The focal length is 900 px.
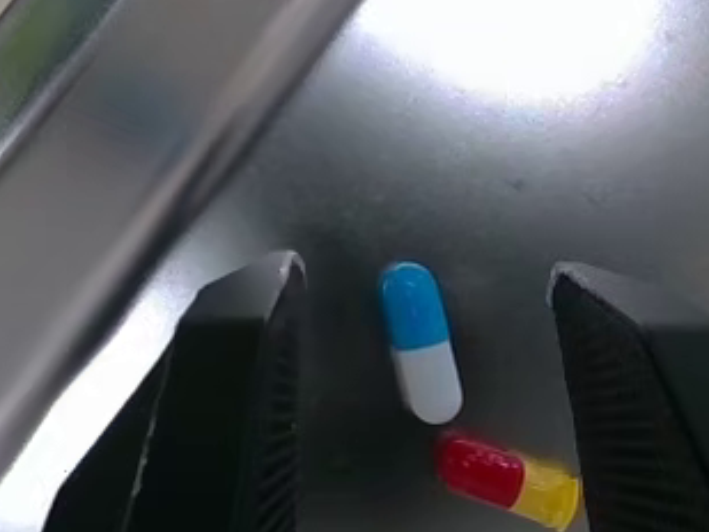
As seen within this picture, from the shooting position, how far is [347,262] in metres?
0.124

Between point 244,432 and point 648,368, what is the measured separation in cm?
3.2

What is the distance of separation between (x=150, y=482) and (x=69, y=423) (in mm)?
60

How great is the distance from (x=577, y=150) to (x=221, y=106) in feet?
0.166

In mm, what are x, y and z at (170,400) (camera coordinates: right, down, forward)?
(-14, 10, 71)

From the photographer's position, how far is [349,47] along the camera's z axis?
12.3 centimetres

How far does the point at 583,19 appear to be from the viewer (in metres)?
0.126

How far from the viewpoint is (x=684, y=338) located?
0.074 metres

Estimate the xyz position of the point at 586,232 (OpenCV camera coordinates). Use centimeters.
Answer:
(3.3, -0.5, 12.8)

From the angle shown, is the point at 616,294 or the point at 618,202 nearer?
the point at 616,294

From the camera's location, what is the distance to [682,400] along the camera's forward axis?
0.222ft

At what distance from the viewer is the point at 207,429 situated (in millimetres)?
68

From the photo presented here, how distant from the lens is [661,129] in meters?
0.129

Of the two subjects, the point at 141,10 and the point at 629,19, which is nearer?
the point at 141,10

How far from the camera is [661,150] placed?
12.9cm

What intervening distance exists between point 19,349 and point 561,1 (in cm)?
8.7

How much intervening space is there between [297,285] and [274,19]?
0.132ft

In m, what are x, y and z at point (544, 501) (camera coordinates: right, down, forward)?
(0.025, 0.031, 0.120)

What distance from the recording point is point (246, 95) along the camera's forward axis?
0.397ft
